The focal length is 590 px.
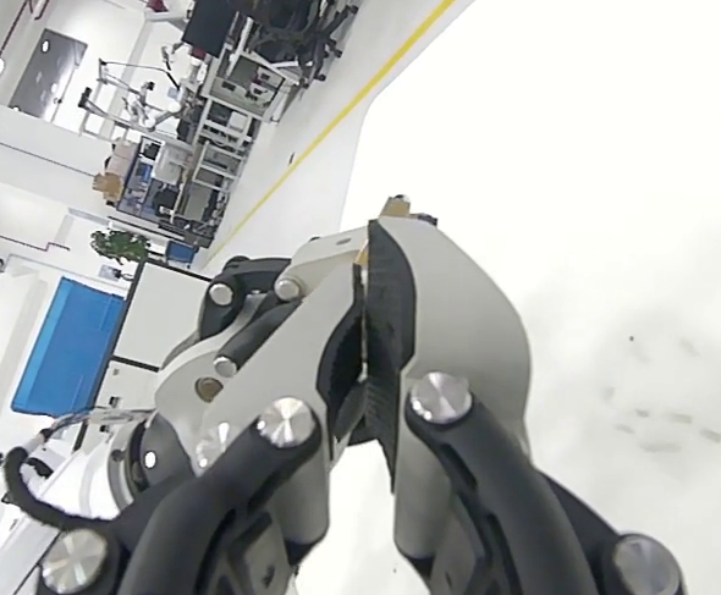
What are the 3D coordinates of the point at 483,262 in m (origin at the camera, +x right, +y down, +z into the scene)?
(0.075, -0.023, 0.359)

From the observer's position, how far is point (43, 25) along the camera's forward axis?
17.500ft

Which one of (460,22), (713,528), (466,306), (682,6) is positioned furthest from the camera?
(460,22)

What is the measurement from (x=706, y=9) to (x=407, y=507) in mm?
265

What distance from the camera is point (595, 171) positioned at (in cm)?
28.9

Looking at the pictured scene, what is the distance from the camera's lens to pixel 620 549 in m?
0.073

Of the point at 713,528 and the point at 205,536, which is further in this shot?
the point at 713,528

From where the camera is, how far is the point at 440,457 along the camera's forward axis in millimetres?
83

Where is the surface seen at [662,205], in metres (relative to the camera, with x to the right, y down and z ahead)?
(0.126, -0.039, 0.245)

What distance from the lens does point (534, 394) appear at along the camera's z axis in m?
0.287

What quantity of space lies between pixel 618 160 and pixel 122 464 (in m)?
0.261

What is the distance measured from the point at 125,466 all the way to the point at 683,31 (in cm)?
31.0

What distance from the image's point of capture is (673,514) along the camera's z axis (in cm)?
20.7

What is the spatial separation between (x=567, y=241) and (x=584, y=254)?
0.052 ft

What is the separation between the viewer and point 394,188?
0.527 metres

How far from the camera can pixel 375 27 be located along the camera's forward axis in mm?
3645

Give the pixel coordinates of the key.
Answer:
(398, 208)

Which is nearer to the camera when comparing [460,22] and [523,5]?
[523,5]
